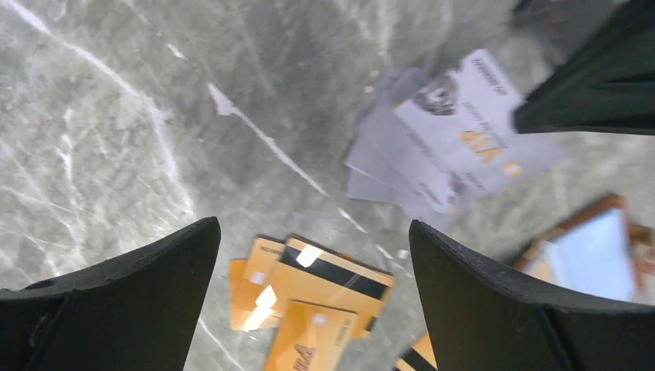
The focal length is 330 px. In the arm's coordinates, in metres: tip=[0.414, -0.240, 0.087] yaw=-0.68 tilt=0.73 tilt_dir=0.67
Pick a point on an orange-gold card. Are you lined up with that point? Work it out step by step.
Orange-gold card: at (314, 331)
Going straight down, the gripper lands at: (295, 193)
Error right in the picture ≈ 0.013 m
Error up in the picture ≈ -0.104 m
Picture right, in the arm's axes = (cos(yaw), sin(yaw)) = (cos(-0.68), sin(-0.68)) = (0.778, -0.629)
Picture up, in the arm's axes = (-sin(yaw), cos(yaw)) = (0.629, 0.778)
Move = error right × picture right + error up × picture up = 0.013 × (0.778, -0.629) + (-0.104) × (0.629, 0.778) = (-0.055, -0.089) m
Target = tip + move = (0.414, -0.240) + (-0.055, -0.089) = (0.359, -0.329) m
Distance to move = √((-0.055)² + (-0.089)²) = 0.105 m
Lined up (within 0.02 m)? 0.105 ≥ 0.02, so no
